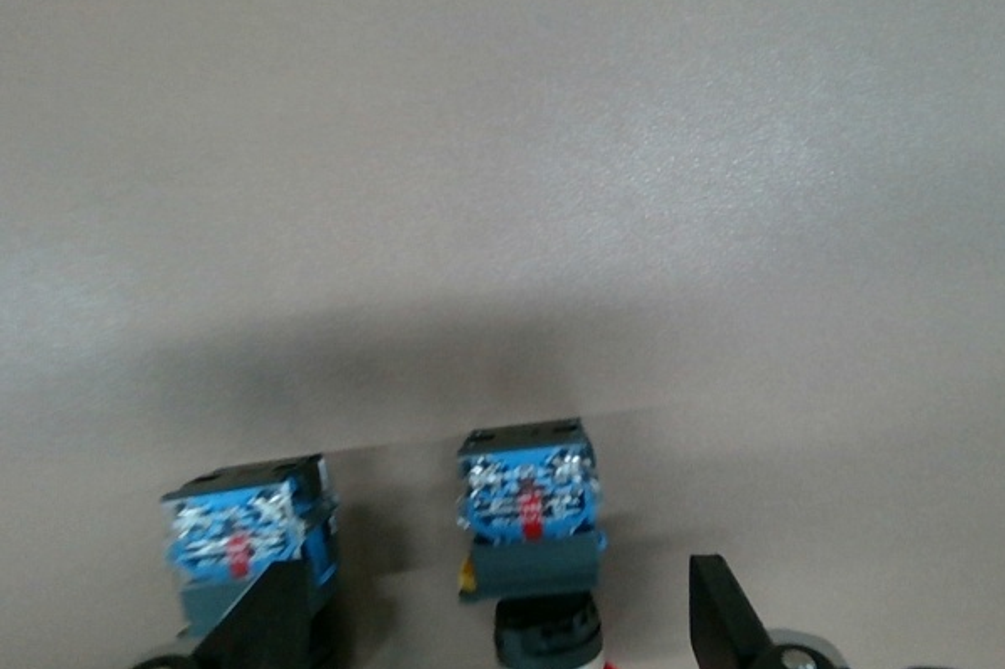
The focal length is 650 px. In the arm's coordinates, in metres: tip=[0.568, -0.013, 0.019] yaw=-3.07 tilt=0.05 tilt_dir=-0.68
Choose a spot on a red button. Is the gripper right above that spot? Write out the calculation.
Red button: at (541, 590)
Spot straight below the gripper: (500, 561)
Error right in the image ≈ 0.010 m
Error up in the image ≈ -0.008 m
Image right, in the arm's axes = (cos(yaw), sin(yaw)) = (cos(-3.07), sin(-3.07)) = (-0.997, -0.072)
Image up, in the arm's axes = (-sin(yaw), cos(yaw)) = (0.072, -0.997)
Move = error right × image right + error up × image up = 0.010 × (-0.997, -0.072) + (-0.008) × (0.072, -0.997) = (-0.011, 0.007) m
Target = tip + move = (0.568, -0.013) + (-0.011, 0.007) = (0.557, -0.006) m
Length of the move = √((-0.011)² + 0.007²) = 0.013 m
Lined up (within 0.02 m)? 0.013 < 0.02, so yes
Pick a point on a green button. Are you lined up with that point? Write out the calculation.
Green button: at (252, 557)
Spot straight below the gripper: (500, 561)
Error right in the image ≈ -0.065 m
Error up in the image ≈ 0.002 m
Image right, in the arm's axes = (cos(yaw), sin(yaw)) = (cos(-3.07), sin(-3.07)) = (-0.997, -0.072)
Image up, in the arm's axes = (-sin(yaw), cos(yaw)) = (0.072, -0.997)
Move = error right × image right + error up × image up = -0.065 × (-0.997, -0.072) + 0.002 × (0.072, -0.997) = (0.065, 0.003) m
Target = tip + move = (0.568, -0.013) + (0.065, 0.003) = (0.633, -0.010) m
Length of the move = √(0.065² + 0.003²) = 0.065 m
Lined up (within 0.02 m)? 0.065 ≥ 0.02, so no
